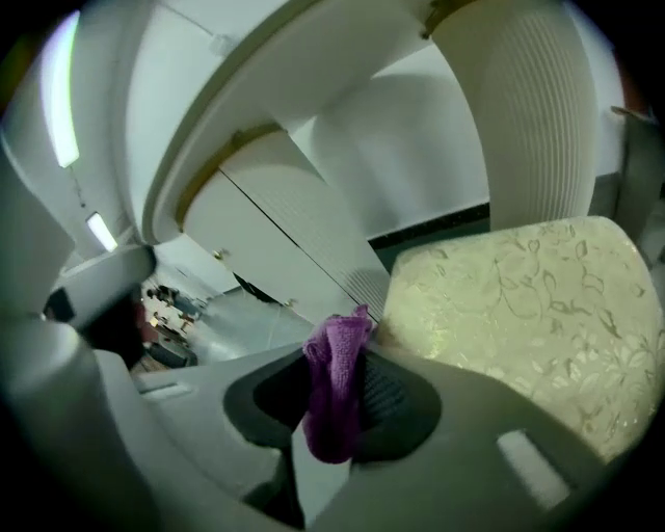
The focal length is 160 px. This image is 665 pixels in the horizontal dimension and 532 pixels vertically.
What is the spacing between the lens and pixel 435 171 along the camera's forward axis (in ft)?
1.65

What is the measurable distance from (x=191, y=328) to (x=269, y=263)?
370.8 centimetres

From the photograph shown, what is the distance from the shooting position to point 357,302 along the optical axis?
481 mm

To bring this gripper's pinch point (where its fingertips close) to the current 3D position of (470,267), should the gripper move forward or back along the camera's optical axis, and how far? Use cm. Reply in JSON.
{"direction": "forward", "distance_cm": 3.0}

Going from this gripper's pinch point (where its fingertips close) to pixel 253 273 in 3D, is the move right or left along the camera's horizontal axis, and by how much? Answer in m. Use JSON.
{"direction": "left", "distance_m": 0.183}

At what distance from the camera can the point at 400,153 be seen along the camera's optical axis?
498mm

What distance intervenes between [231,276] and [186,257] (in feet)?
2.71

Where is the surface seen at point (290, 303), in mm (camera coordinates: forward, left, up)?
(426, 118, -109)

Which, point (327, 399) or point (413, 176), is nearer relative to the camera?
point (327, 399)

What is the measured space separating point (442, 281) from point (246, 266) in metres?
0.37

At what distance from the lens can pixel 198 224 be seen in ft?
0.85

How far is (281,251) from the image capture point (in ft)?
1.08

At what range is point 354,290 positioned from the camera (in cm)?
46.2

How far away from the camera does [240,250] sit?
0.31m

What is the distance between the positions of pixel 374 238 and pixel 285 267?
628 mm

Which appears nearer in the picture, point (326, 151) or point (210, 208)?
point (210, 208)

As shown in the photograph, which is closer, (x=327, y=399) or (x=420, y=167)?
(x=327, y=399)

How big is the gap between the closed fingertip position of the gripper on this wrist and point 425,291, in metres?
0.12

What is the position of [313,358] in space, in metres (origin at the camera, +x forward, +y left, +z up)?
(0.088, 0.012, -0.058)

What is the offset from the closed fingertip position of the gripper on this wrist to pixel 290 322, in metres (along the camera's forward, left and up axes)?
(0.857, 0.265, -0.318)

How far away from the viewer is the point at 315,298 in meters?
0.43

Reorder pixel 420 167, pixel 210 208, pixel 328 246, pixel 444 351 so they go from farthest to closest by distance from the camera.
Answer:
1. pixel 420 167
2. pixel 328 246
3. pixel 210 208
4. pixel 444 351

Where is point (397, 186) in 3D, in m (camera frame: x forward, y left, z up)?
(0.603, -0.280, 0.340)

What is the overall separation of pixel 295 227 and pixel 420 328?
0.29 m

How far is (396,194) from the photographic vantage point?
0.63 metres

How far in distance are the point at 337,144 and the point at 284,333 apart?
105.1 cm

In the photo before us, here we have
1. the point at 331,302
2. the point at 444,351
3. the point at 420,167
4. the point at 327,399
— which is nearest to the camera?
the point at 327,399
